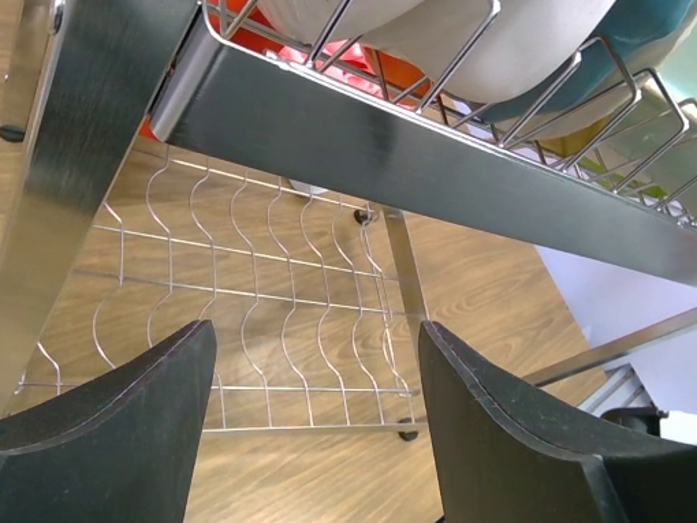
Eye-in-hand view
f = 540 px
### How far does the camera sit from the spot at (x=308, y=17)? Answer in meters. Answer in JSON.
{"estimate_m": 0.145}

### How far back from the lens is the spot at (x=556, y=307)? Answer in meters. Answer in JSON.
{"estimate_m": 0.853}

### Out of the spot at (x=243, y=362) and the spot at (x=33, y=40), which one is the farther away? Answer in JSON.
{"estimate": "spot at (x=243, y=362)"}

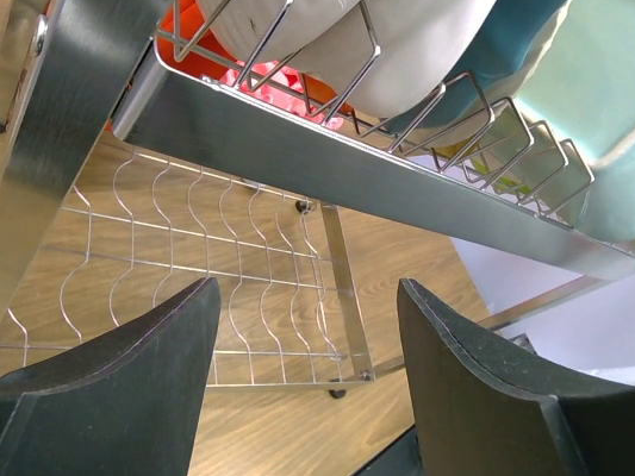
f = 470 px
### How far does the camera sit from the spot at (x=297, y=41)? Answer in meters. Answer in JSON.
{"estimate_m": 0.139}

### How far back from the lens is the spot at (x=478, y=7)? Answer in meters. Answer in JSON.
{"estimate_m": 0.126}

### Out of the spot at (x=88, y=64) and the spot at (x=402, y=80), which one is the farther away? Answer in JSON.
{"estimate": "spot at (x=402, y=80)"}

